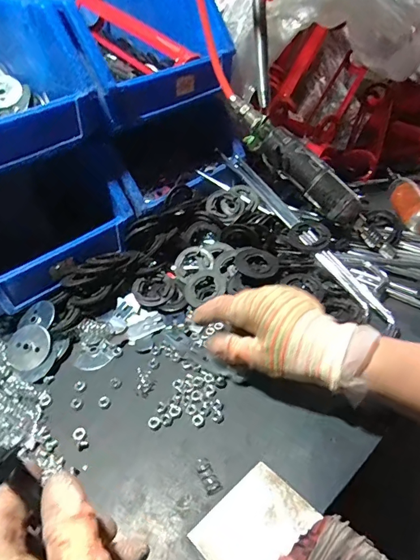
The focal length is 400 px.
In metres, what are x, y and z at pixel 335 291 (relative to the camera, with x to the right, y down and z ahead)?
(0.136, 0.013, 0.436)

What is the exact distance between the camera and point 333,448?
0.316m

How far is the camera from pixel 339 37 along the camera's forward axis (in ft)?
2.788

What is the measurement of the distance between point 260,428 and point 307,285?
17.0 cm

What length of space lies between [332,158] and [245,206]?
0.583 ft

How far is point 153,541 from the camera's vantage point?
0.918 ft

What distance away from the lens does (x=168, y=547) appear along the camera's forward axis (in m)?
0.275

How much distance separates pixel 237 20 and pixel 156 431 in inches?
20.24

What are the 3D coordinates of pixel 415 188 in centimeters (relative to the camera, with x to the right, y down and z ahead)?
(27.5, -12.3, 54.2)

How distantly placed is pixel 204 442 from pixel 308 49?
0.655 m

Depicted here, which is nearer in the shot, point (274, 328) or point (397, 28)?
point (274, 328)

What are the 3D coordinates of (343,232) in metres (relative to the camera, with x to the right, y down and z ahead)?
(0.159, -0.057, 0.482)

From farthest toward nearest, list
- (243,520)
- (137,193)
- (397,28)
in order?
(397,28)
(137,193)
(243,520)

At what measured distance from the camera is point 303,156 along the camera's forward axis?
0.468 m

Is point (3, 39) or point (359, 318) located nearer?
point (359, 318)

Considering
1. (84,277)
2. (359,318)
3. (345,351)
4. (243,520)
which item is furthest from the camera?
(84,277)

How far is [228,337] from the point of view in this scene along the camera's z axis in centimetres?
35.9

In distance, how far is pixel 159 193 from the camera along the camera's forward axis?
54.3 centimetres

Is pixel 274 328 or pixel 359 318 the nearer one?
pixel 274 328

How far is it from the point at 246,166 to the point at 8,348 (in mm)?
384

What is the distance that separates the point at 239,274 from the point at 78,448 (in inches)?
9.05

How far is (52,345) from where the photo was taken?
0.413 metres

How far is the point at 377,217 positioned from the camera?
475 millimetres
